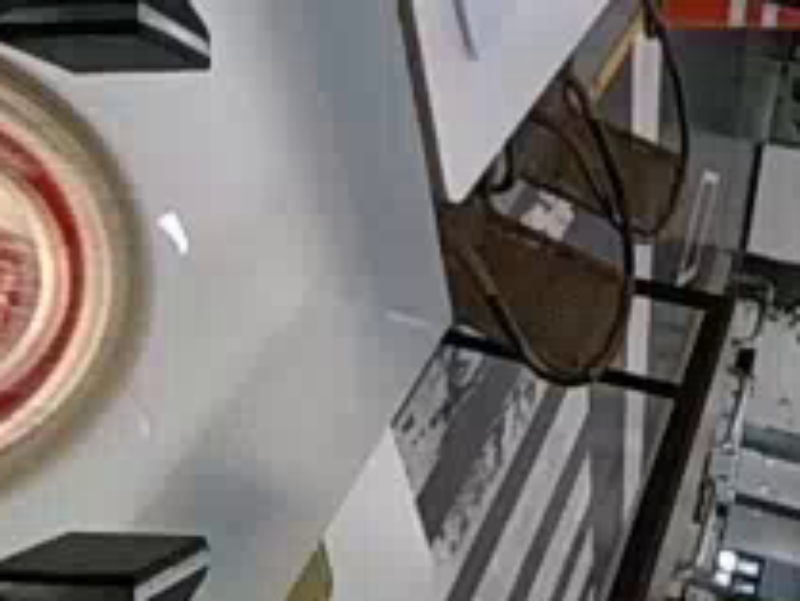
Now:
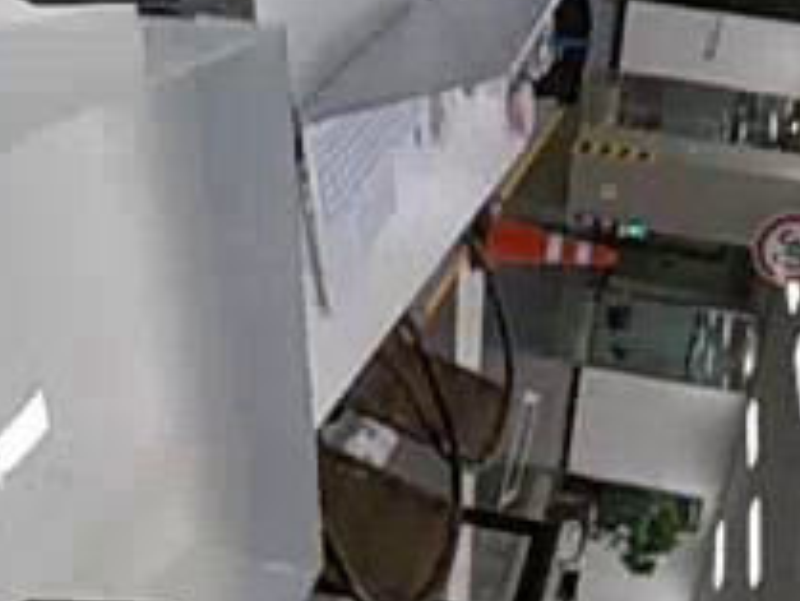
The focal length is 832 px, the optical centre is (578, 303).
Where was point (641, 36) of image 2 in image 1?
out of view
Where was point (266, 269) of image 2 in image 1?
out of view
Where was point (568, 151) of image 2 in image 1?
out of view
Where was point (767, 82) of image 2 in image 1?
out of view
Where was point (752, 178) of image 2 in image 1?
out of view
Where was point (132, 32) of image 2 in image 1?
out of view
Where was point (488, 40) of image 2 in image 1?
out of view
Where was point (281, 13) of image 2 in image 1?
out of view
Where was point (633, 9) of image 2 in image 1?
out of view
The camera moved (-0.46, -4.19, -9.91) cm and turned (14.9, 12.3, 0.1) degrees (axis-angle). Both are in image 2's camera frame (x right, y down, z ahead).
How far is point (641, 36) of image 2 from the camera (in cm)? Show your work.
Match in image 1: out of view, so can't triangulate
Depth by eye ≈ 1027.4 cm
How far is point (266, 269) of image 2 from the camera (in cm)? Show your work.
Match in image 1: out of view, so can't triangulate
Depth by eye ≈ 41.6 cm
